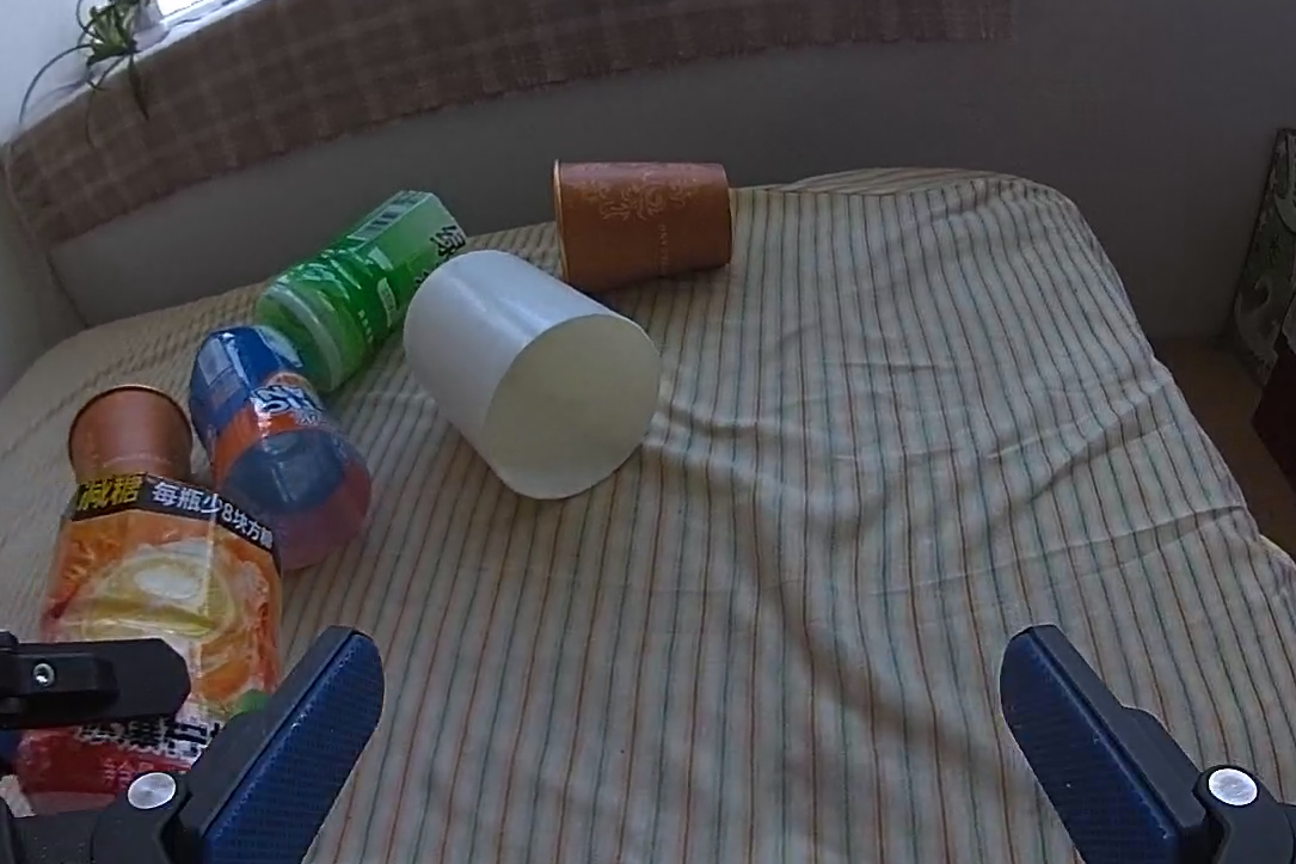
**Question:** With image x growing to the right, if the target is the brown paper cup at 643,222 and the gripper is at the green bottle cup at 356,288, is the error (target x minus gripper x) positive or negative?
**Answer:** positive

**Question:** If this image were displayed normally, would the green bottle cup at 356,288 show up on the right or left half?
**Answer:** left

